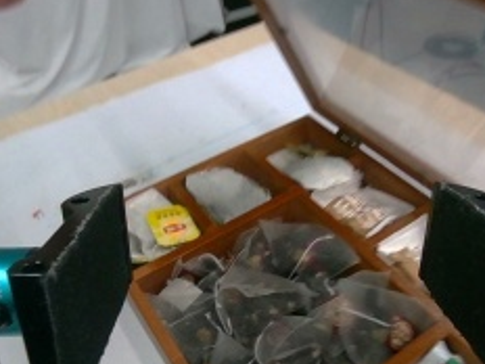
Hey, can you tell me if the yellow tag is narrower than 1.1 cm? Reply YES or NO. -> NO
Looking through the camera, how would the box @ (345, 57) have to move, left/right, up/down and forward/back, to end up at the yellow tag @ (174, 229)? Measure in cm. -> 9.8 cm left / 9.1 cm down / 5.0 cm forward
